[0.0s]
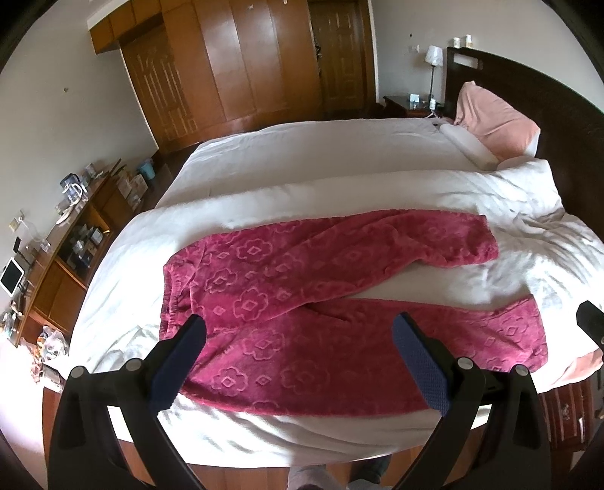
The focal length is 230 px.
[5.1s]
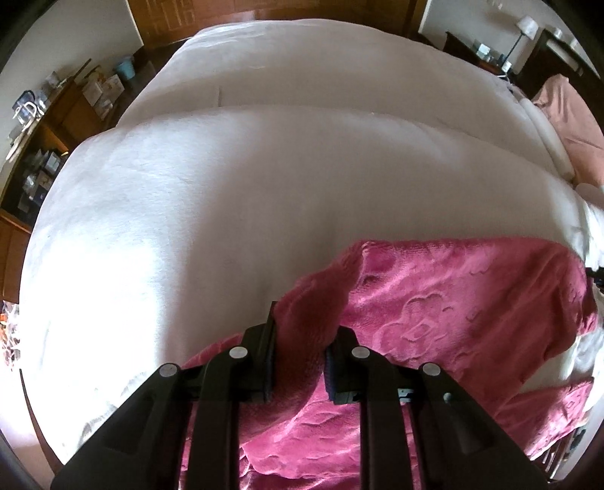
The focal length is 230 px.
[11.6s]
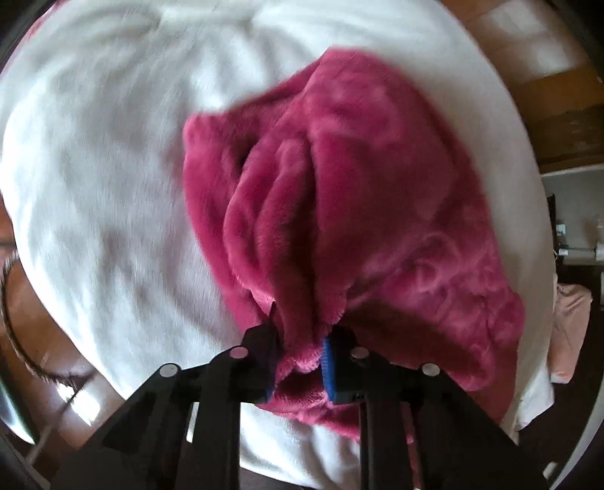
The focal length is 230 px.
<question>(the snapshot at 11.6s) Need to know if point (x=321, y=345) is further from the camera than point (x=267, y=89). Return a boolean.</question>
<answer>False</answer>
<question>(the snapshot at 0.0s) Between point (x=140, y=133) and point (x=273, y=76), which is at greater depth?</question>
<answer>point (x=140, y=133)</answer>
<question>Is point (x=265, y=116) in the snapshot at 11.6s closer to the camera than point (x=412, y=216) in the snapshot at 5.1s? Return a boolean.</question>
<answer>True</answer>
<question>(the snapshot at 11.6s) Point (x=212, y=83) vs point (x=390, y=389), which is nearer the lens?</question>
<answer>point (x=390, y=389)</answer>
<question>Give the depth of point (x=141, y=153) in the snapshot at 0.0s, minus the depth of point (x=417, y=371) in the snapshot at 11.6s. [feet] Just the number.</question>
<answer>8</answer>
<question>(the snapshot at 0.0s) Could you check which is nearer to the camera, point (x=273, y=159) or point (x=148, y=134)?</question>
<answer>point (x=273, y=159)</answer>
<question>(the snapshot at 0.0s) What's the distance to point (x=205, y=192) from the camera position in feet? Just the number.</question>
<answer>3</answer>
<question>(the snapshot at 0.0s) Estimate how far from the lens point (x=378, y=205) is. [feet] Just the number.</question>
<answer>2</answer>
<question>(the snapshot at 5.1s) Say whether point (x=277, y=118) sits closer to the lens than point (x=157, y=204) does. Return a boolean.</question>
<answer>False</answer>
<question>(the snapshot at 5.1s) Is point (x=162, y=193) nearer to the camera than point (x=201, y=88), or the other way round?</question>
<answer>point (x=162, y=193)</answer>
